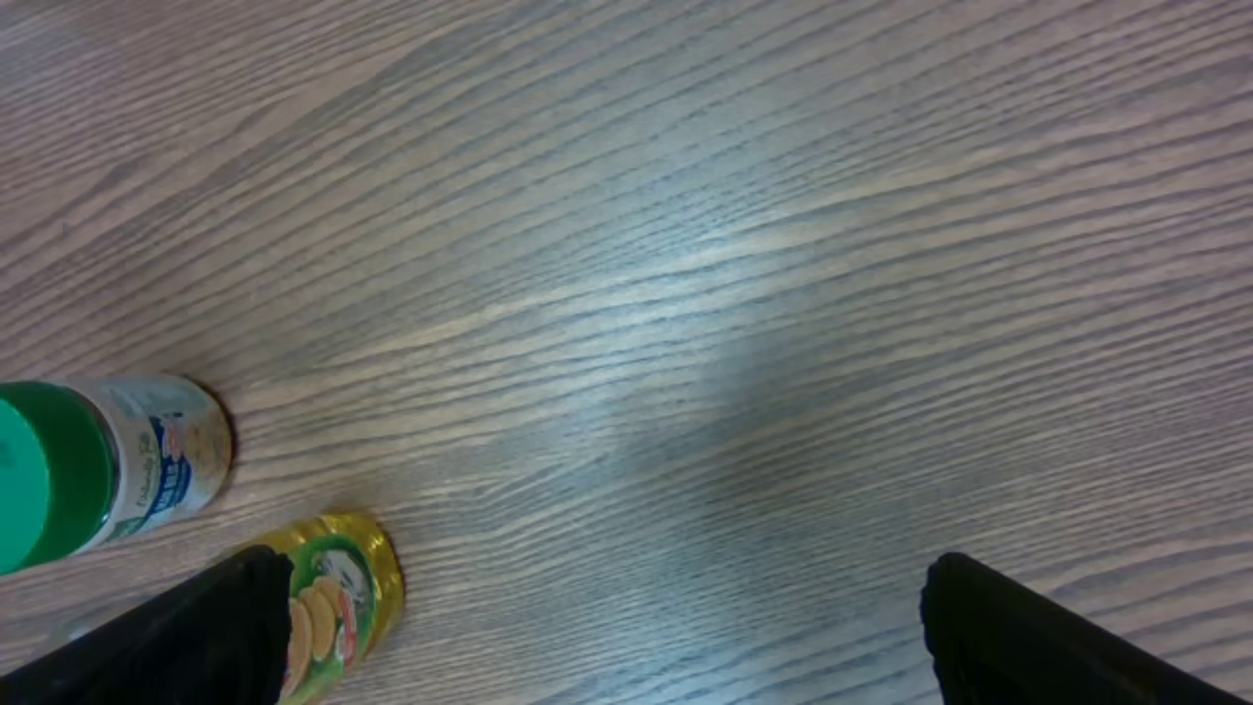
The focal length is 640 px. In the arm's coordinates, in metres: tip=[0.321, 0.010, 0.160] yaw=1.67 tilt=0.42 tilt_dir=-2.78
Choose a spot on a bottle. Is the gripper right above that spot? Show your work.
Bottle: pixel (114, 441)
Where the gripper would land: (669, 425)
Error right in the image ≈ -0.199 m
Error up in the image ≈ -0.002 m
Image right, in the arm's axes = (cos(yaw), sin(yaw)) = (cos(1.67), sin(1.67)) = (-0.099, 0.995)
Image up, in the arm's axes = (-sin(yaw), cos(yaw)) = (-0.995, -0.099)
Move = error right · image right + error up · image up = -0.199 · (-0.099, 0.995) + (-0.002) · (-0.995, -0.099) = (0.022, -0.198) m
Goal = tip + move = (0.321, 0.010) + (0.022, -0.198) = (0.343, -0.188) m
Length of the move = √(0.022² + (-0.198)²) = 0.199 m
Lined up (within 0.02 m)? 0.199 ≥ 0.02, so no
